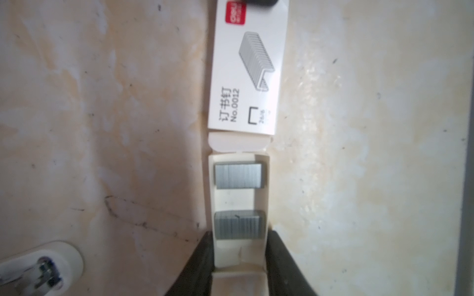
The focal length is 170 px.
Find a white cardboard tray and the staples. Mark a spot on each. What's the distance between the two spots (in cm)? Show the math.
White cardboard tray: at (238, 200), depth ≈ 8.8 cm
Staples: at (238, 175), depth ≈ 8.2 cm
Offset across the image ≈ 1.3 cm
Depth offset = 8.8 - 8.2 = 0.6 cm
Total distance = sqrt(offset across the image^2 + depth offset^2) = sqrt(1.3^2 + 0.6^2) = 1.4 cm
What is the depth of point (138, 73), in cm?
8.8
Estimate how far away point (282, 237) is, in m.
0.10
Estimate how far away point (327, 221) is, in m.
0.10
